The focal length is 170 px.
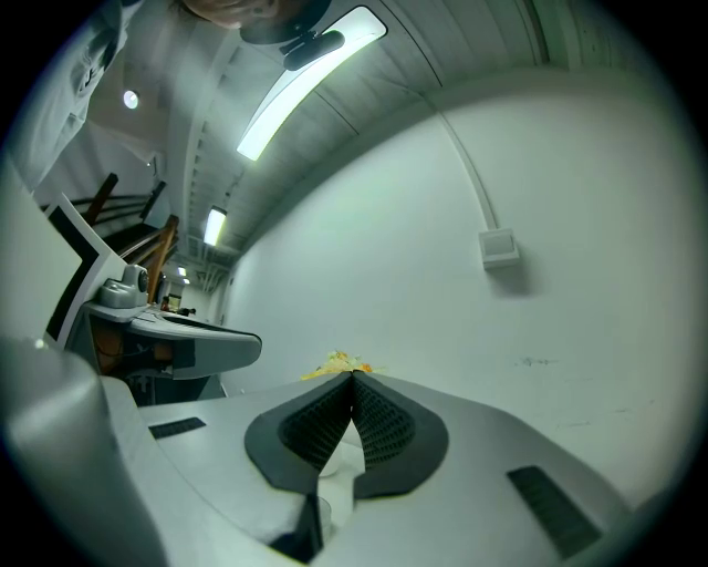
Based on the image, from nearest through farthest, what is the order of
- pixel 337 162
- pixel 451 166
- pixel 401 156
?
pixel 451 166 < pixel 401 156 < pixel 337 162

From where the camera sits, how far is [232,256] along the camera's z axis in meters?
3.094

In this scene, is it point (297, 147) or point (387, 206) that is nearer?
point (387, 206)

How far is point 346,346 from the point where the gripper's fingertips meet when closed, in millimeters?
497

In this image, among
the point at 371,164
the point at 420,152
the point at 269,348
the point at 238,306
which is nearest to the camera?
the point at 420,152

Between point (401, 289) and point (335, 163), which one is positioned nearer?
point (401, 289)

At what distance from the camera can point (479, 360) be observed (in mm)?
310

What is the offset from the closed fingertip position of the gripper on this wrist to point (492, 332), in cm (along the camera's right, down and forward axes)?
(31.6, 5.9, 20.2)

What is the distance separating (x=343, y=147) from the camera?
117.3cm

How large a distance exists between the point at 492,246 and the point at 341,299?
1.730 feet

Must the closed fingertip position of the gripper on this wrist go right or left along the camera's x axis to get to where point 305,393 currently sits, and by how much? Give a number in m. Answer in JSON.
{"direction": "left", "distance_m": 0.019}

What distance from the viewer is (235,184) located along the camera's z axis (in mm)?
1537

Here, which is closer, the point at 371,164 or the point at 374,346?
the point at 374,346

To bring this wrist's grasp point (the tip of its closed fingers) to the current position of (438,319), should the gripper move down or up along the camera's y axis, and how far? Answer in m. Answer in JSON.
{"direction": "down", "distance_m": 0.041}

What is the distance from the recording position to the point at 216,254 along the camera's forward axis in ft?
9.668

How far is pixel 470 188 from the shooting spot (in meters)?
0.428

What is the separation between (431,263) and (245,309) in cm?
181.3

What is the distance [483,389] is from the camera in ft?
0.924

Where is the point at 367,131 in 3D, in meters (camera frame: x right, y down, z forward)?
(0.089, -1.155, 1.011)

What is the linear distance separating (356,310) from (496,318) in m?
0.423

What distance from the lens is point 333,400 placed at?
8.4 cm

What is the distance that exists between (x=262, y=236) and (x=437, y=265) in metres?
2.090

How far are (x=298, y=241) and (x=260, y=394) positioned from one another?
1145 millimetres

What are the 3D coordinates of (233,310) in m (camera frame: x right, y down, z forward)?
(-1.661, 0.371, 1.969)

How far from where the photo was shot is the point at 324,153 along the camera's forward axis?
1.272m

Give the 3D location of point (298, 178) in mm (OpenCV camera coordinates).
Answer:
(-610, -1100, 1544)

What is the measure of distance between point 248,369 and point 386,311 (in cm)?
132.7
